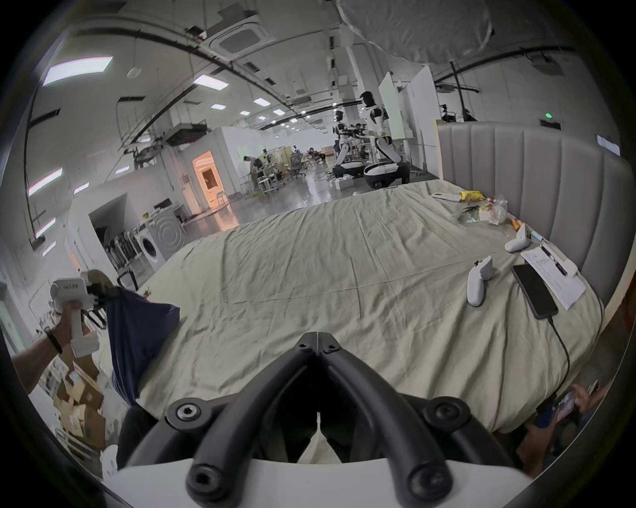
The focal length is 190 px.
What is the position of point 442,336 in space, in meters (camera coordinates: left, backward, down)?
(-0.214, -0.260, 0.142)

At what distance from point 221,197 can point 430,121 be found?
689.1 cm

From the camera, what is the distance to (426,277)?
0.385m

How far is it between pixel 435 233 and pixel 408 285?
0.253 m

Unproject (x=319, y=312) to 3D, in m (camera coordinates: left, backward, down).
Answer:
(-0.003, -0.395, 0.127)

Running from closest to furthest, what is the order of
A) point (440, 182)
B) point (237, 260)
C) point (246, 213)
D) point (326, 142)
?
1. point (237, 260)
2. point (440, 182)
3. point (246, 213)
4. point (326, 142)

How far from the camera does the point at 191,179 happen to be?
621.8cm

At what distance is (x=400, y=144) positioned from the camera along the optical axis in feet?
11.251

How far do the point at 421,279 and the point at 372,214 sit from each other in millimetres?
431

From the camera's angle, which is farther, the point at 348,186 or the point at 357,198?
the point at 348,186

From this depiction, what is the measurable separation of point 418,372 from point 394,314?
0.127 meters

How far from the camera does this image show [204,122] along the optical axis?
5.272m

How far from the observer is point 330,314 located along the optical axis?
15.10 inches

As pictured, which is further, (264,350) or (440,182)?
(440,182)

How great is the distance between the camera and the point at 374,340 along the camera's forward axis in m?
0.302

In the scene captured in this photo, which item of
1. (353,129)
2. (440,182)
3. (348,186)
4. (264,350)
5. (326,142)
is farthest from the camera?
(326,142)

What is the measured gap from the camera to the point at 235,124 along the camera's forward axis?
5.973 metres

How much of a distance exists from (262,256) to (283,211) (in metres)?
2.757

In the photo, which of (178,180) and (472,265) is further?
(178,180)

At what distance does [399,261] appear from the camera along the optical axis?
463 millimetres

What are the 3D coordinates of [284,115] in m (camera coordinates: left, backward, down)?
(1.351, -6.123, -5.530)

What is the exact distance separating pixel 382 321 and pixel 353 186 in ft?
10.756

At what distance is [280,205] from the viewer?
12.098 ft
